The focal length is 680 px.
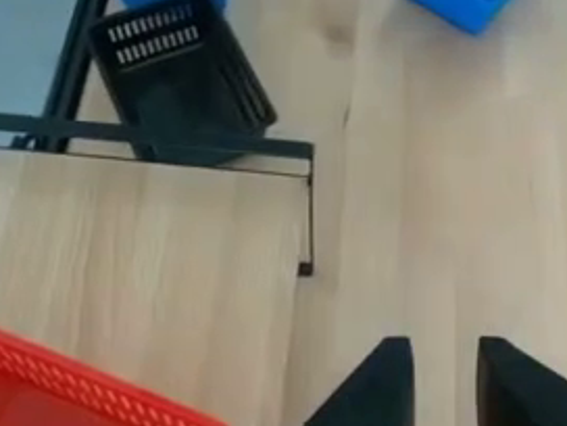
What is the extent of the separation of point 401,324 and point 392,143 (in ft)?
0.550

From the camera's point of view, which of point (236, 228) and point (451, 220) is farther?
point (451, 220)

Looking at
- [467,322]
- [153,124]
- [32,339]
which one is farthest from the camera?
[153,124]

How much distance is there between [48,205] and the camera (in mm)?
408

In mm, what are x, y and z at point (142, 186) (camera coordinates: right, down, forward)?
(-81, -15, 413)

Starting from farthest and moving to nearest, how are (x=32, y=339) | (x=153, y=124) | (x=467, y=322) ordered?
1. (x=153, y=124)
2. (x=467, y=322)
3. (x=32, y=339)

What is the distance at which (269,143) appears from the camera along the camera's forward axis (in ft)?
1.273

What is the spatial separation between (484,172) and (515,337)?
150 mm

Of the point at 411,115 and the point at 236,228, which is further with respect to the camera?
the point at 411,115

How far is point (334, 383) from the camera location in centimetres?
50.2

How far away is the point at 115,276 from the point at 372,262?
0.752 feet

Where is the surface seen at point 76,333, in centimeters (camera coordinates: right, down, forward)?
(-10.9, 6.5, 37.2)

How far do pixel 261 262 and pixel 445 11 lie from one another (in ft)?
1.244

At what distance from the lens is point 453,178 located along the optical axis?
0.579 meters

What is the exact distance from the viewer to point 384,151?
23.37 inches

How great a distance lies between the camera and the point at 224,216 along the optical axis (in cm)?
40.3

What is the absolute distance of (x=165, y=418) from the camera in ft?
1.021

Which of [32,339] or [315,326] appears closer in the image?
[32,339]

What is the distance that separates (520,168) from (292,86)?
218 millimetres

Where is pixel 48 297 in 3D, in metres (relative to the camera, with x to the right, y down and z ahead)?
(-0.126, 0.046, 0.382)

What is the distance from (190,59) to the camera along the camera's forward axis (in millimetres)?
635

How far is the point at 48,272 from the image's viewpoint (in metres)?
0.388

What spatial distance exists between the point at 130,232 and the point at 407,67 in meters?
0.344
